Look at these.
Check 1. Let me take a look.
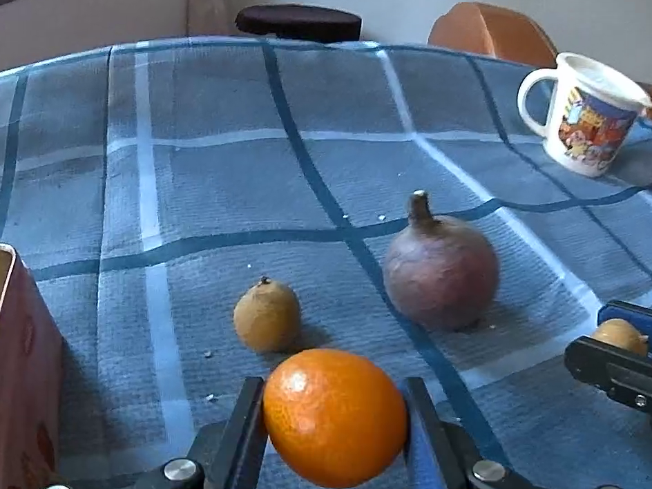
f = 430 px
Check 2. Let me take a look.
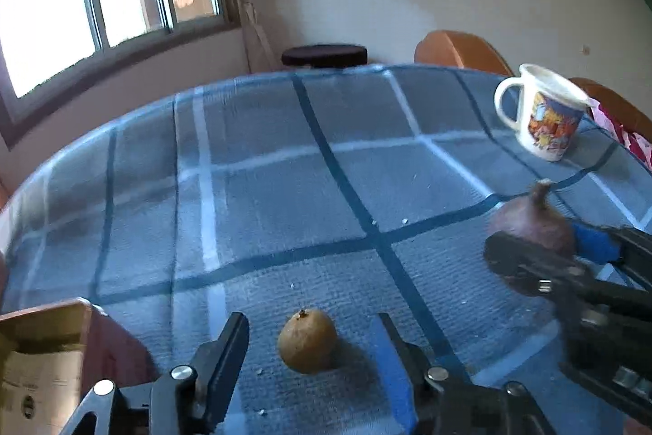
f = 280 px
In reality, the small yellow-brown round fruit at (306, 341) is twenty-four millimetres wide.
